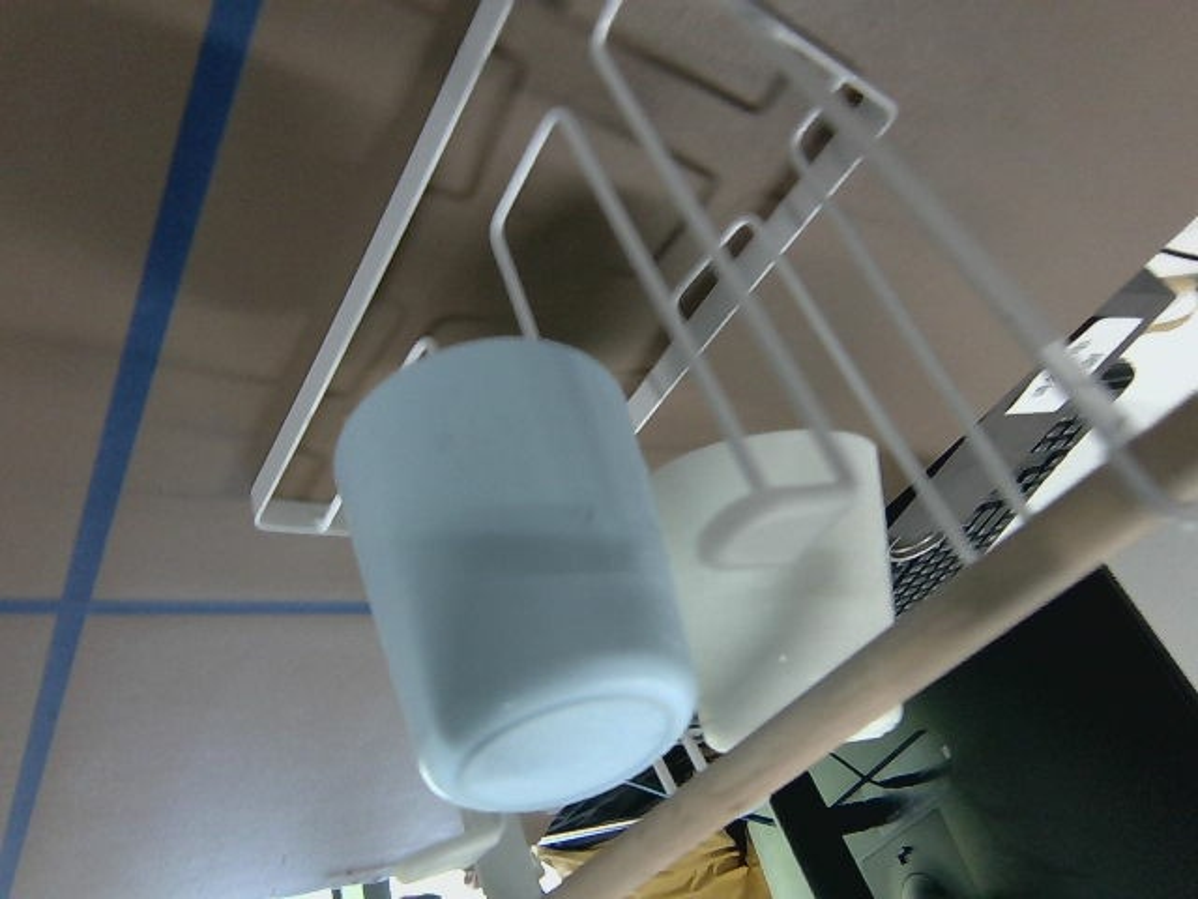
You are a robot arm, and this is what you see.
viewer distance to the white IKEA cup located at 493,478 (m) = 0.168
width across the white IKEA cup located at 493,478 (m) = 0.060
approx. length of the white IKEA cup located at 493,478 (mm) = 100
